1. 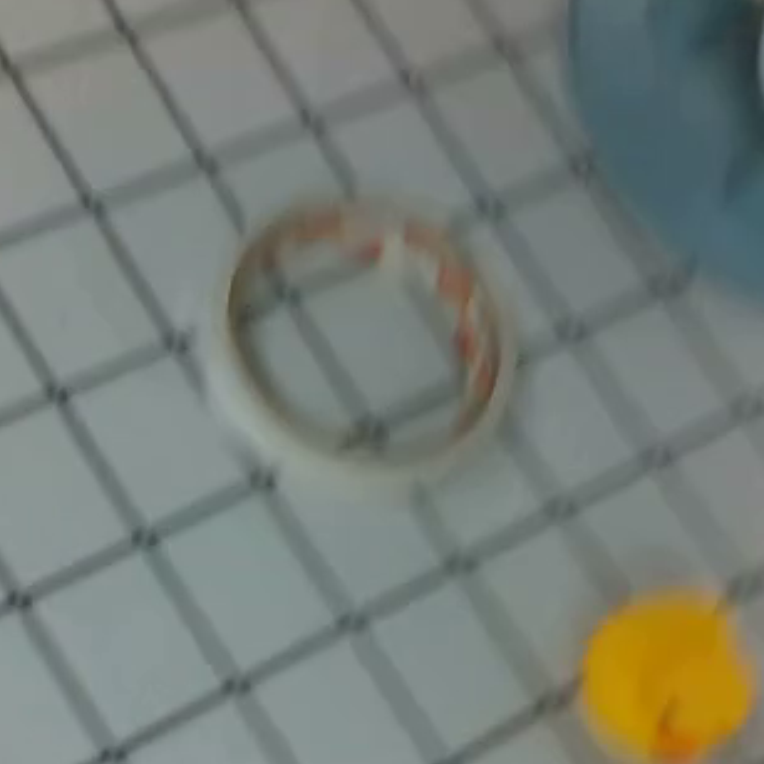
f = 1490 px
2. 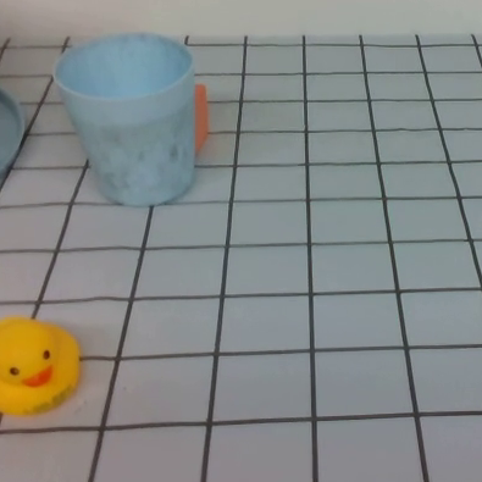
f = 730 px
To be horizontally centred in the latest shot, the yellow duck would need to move right.
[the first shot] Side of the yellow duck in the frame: right.
